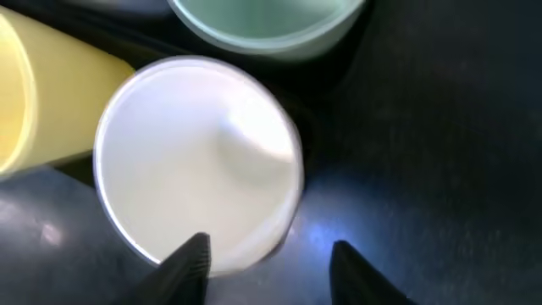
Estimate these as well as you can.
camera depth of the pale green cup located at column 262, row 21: 6 inches
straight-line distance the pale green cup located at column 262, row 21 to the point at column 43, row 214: 9 inches
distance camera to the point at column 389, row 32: 6 inches
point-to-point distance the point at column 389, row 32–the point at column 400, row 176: 3 inches
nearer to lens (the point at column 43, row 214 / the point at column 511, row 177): the point at column 511, row 177
